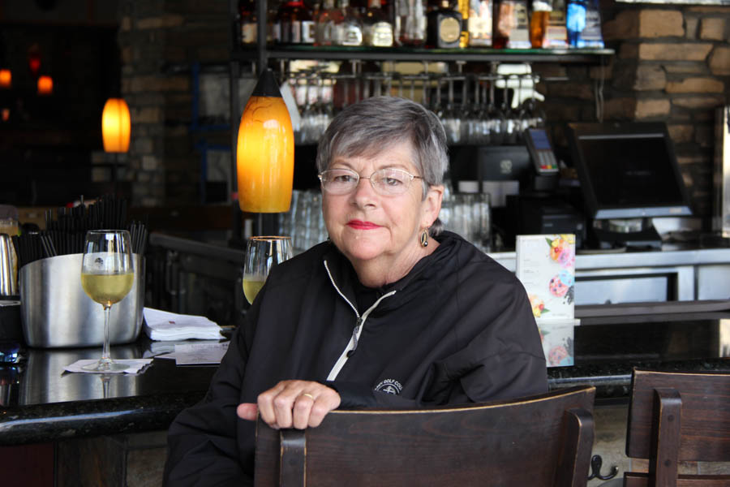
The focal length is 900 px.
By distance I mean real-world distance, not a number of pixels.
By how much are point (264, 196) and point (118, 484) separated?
2.65 ft

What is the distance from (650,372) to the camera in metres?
1.35

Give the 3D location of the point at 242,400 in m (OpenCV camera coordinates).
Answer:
(-0.21, 0.27, 1.52)

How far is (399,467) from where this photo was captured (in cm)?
101

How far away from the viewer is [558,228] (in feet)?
12.3

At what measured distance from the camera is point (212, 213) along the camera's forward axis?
6.34m

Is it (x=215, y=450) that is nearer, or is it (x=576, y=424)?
(x=576, y=424)

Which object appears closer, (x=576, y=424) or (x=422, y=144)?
(x=576, y=424)

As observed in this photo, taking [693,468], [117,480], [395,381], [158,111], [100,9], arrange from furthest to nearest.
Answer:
[100,9], [158,111], [693,468], [117,480], [395,381]

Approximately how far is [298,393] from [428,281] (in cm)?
49

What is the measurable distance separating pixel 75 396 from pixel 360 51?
8.39ft

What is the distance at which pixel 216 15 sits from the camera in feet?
25.0

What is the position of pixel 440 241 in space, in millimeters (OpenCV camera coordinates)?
(142, -4, 1710)

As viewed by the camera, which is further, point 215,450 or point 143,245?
point 143,245

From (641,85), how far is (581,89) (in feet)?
1.21

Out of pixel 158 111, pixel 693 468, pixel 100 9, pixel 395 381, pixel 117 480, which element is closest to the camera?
pixel 395 381

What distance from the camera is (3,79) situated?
12102 mm

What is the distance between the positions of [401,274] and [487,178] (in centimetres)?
245

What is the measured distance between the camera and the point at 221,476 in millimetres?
1438

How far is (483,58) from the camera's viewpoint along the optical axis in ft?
13.1

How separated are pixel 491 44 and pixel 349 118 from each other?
265 cm

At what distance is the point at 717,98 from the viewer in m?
4.46

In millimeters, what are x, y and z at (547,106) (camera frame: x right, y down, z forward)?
(972, -730, 4820)
